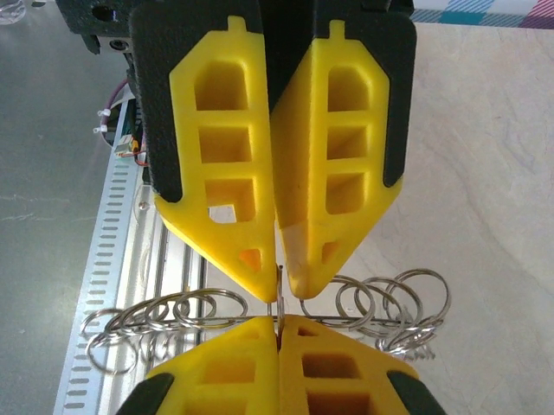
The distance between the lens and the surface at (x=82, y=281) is 38 cm.
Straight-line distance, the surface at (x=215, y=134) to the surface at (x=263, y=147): 1 cm.
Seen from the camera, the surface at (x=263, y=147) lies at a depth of 7 cm.
